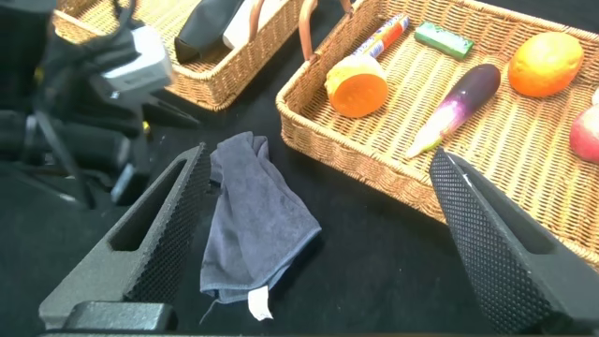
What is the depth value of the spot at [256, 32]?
The depth is 408 mm.
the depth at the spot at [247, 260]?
Close to 312 mm.
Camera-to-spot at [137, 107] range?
Roughly 252 mm from the viewpoint.
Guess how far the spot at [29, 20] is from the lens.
Its depth is about 173 mm.
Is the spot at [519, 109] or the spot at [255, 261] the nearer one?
It looks like the spot at [255, 261] is nearer.
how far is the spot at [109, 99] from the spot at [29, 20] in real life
Just about 67 mm.
